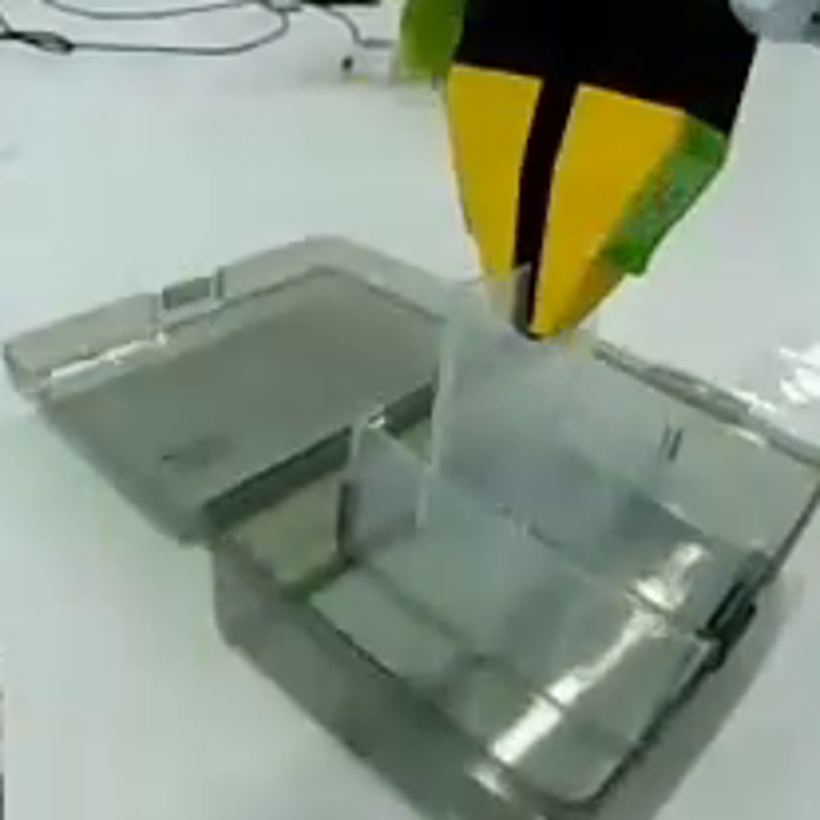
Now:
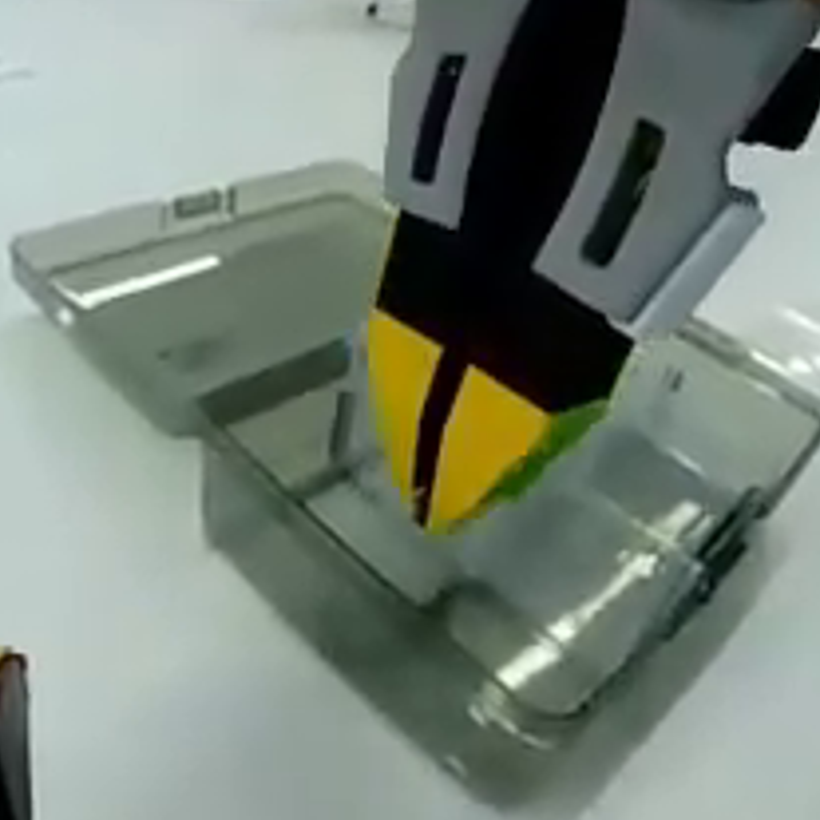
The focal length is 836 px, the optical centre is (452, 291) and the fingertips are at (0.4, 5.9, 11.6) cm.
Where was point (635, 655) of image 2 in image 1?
[649, 731]
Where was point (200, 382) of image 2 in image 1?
[204, 487]
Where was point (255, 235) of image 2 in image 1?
[247, 317]
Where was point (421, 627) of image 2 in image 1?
[435, 717]
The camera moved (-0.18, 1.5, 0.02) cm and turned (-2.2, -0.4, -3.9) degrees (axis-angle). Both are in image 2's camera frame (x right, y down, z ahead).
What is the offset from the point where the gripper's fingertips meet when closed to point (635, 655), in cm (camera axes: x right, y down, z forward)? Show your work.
Match in image 1: (649, 731)
Lens distortion: too large to triangulate
Estimated depth ≈ 16.0 cm
Right of the camera ≈ 3.8 cm
Down from the camera ≈ 7.6 cm
Offset = (right, down, depth) - fingertips = (3.8, 7.6, 16.0) - (0.4, 5.9, 11.6) = (3.4, 1.7, 4.4) cm
Between the fingers? no
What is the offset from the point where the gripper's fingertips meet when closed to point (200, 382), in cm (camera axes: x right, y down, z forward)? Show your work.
Match in image 1: (204, 487)
Lens distortion: too large to triangulate
Estimated depth ≈ 22.5 cm
Right of the camera ≈ -7.1 cm
Down from the camera ≈ 2.5 cm
Offset = (right, down, depth) - fingertips = (-7.1, 2.5, 22.5) - (0.4, 5.9, 11.6) = (-7.5, -3.4, 10.9) cm
Between the fingers? no
